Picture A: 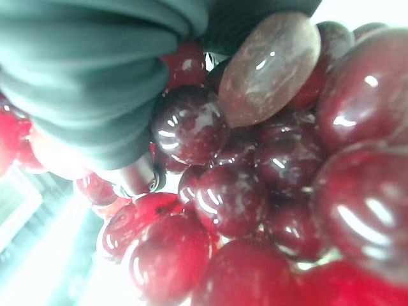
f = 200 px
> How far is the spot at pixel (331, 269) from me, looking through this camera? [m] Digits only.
0.053
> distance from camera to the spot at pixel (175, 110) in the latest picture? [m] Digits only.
0.063
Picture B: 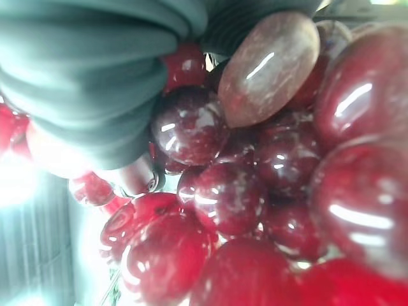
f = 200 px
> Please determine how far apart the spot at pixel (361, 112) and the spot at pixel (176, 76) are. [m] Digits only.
0.056
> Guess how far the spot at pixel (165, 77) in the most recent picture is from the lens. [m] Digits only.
0.060
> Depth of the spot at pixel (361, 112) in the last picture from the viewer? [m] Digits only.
0.048
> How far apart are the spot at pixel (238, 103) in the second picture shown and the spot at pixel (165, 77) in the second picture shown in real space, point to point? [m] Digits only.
0.024
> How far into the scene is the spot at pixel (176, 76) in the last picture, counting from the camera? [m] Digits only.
0.073
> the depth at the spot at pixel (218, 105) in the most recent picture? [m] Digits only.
0.065
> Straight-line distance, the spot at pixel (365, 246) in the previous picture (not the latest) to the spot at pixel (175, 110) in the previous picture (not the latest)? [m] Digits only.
0.057
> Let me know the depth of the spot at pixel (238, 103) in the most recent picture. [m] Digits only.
0.065
